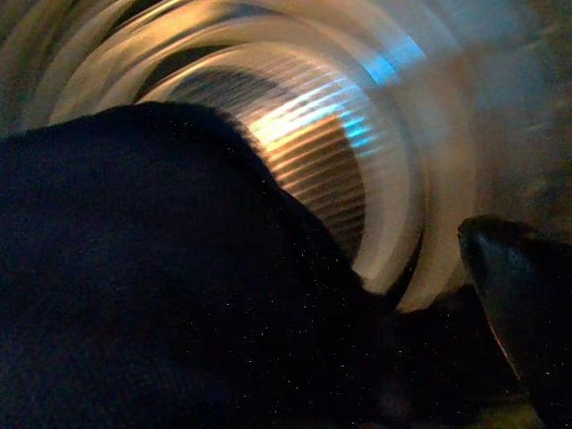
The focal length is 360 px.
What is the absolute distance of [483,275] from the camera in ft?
0.267

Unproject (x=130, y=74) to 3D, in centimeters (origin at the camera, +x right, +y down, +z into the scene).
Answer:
(-17.0, -14.8, 39.3)

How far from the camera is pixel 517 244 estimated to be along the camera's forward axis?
0.072 m

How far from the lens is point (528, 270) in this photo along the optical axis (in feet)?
0.227

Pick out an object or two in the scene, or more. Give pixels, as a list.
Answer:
- dark garment (161, 287)
- ribbed drum (304, 144)

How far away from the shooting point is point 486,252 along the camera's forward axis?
0.079 m

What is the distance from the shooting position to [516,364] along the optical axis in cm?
8.0

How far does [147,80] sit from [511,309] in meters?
0.415

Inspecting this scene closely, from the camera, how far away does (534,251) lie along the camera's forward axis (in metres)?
0.067

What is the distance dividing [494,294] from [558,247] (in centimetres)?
2.3

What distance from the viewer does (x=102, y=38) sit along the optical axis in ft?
1.241

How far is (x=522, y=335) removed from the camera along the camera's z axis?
7.4 cm

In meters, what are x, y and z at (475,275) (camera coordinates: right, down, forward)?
(0.045, 0.016, 0.086)
